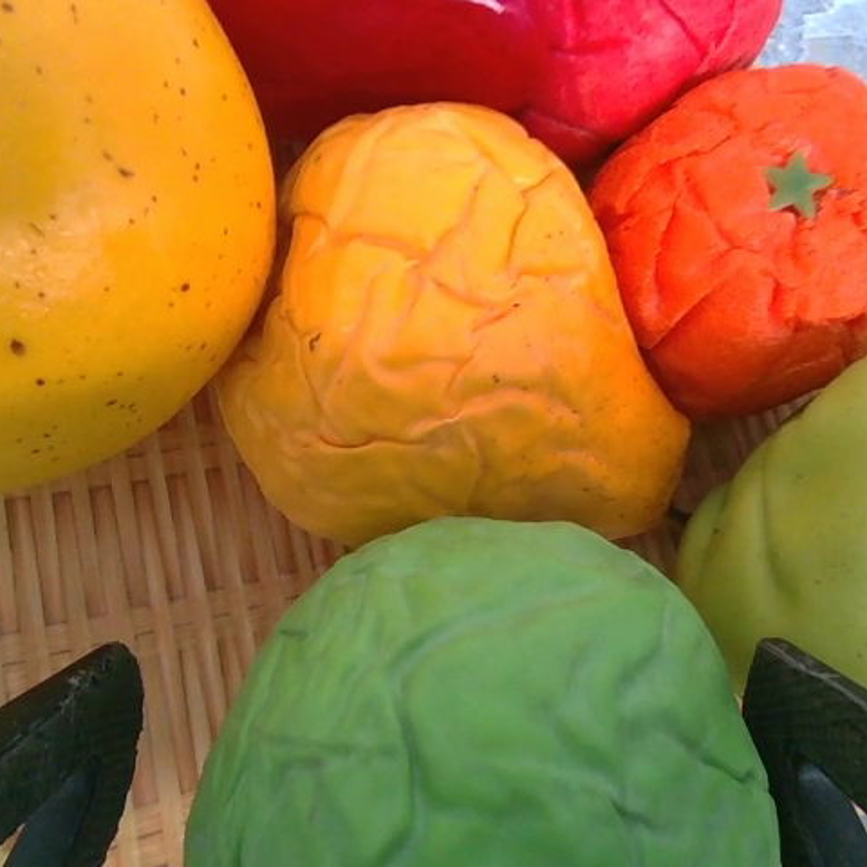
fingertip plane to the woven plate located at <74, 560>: 3 cm
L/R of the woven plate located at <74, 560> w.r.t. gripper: left
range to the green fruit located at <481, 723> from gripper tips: 3 cm
